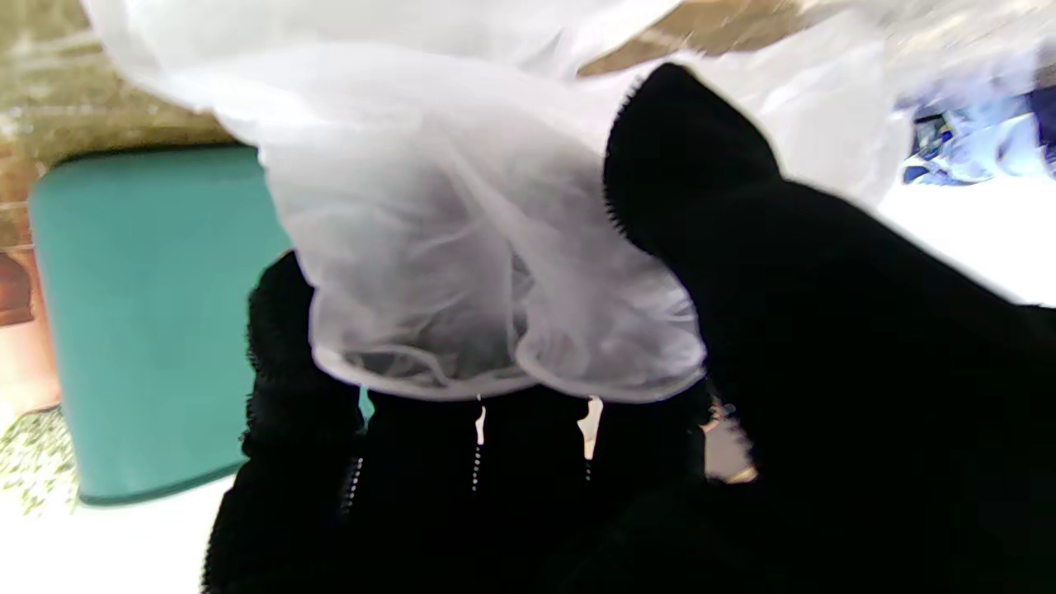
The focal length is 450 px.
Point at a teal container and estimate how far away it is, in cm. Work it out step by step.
Location: (159, 236)
Edge pixels: (146, 151), (201, 483)
Size in pixels = √((201 − 146)² + (483 − 151)²) = 337 px
True size ≈ 14.5 cm
Distance = focal length × true size / size in pixels = 450 × 14.5 / 337 = 19.4 cm
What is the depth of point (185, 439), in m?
0.193
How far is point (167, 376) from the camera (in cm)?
19.2
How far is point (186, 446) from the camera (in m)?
0.193
